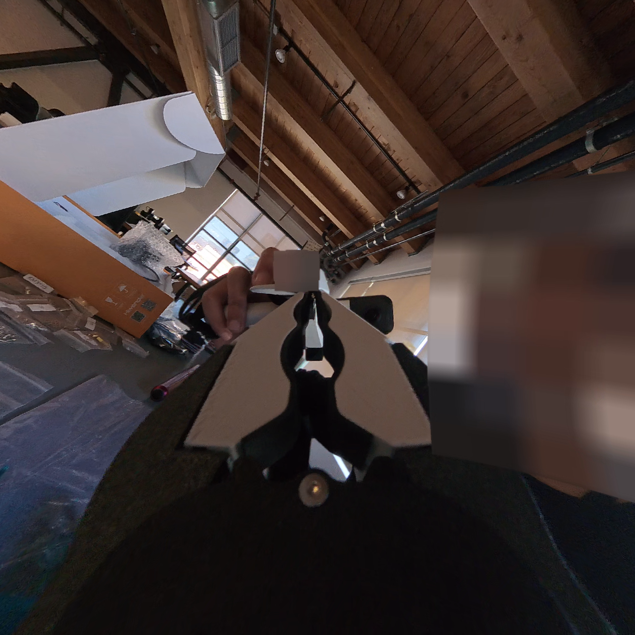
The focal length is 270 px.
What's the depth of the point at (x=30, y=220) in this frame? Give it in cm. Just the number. 34.1
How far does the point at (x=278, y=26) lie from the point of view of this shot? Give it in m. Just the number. 2.889
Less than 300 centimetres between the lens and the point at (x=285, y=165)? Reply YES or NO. NO
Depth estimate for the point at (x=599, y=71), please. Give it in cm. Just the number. 161.9
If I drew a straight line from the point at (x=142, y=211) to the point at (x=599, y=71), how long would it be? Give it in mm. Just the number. 4752
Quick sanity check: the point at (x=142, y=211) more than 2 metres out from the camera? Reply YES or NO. YES
